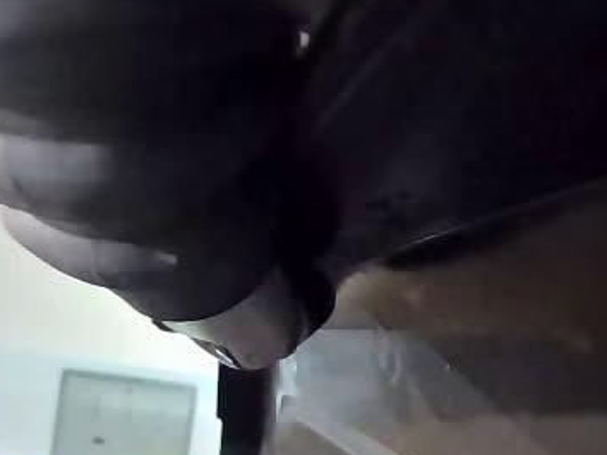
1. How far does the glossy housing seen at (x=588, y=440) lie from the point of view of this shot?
Approximately 0.063 m
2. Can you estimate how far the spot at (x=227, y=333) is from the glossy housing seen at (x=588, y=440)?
Approximately 0.055 m
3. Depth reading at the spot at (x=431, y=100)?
Approximately 0.075 m
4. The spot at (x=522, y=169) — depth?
Approximately 0.070 m
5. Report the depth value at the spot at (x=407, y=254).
Approximately 0.083 m
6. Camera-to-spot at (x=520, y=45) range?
Approximately 0.071 m
